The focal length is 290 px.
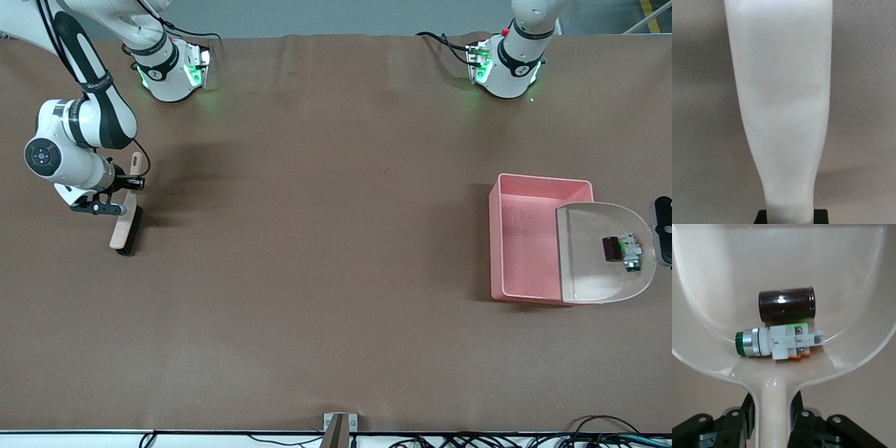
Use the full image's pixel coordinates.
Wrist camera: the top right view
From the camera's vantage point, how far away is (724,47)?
157 millimetres

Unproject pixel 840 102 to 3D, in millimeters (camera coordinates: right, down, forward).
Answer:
(33, -5, 166)

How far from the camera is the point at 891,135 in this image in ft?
0.568

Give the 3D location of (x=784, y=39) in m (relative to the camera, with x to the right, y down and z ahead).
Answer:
(0.001, -0.031, 0.127)

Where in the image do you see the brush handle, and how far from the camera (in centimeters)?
[782,76], 13.1 centimeters

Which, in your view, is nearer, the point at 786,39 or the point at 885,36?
the point at 786,39

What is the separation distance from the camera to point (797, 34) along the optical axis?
0.128m

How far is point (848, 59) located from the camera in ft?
0.514

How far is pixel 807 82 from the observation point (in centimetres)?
13.4

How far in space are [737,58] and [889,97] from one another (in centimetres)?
8.8

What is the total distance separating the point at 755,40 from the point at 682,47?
0.050 m

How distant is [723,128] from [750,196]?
51mm

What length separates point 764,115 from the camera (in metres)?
0.136

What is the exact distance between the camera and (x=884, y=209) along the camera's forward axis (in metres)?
0.194

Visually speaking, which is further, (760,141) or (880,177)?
(880,177)

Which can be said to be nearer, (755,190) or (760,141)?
(760,141)

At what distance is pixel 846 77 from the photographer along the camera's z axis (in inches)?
6.31

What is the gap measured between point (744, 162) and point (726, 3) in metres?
0.094
